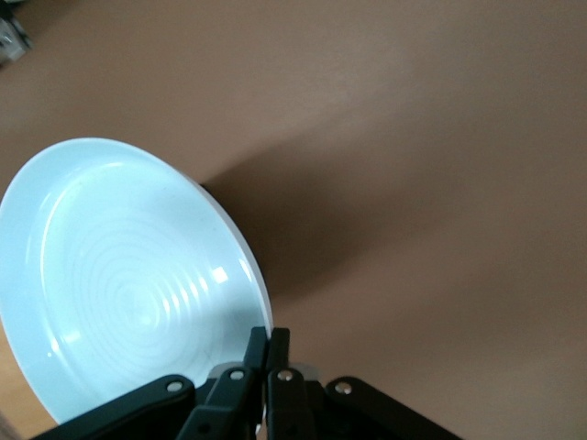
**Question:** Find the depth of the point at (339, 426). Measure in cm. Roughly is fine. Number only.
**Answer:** 11

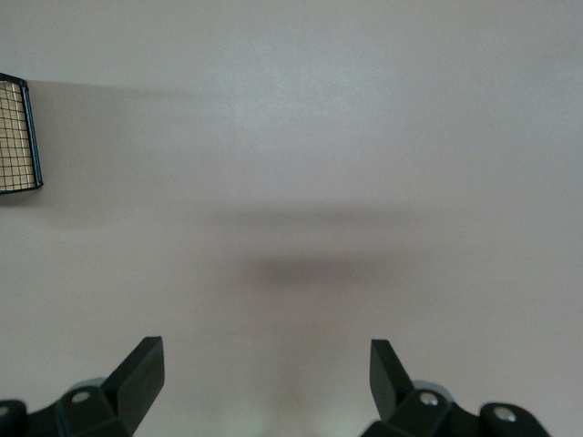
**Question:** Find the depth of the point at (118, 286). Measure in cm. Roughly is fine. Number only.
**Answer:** 57

